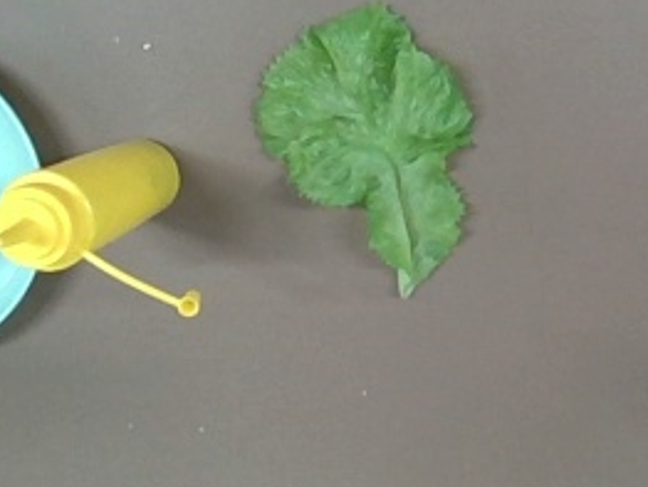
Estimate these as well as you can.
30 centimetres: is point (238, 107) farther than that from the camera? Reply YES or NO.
YES.
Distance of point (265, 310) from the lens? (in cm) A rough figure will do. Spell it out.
Sixty centimetres.
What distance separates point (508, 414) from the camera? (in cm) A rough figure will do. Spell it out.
Sixty centimetres.
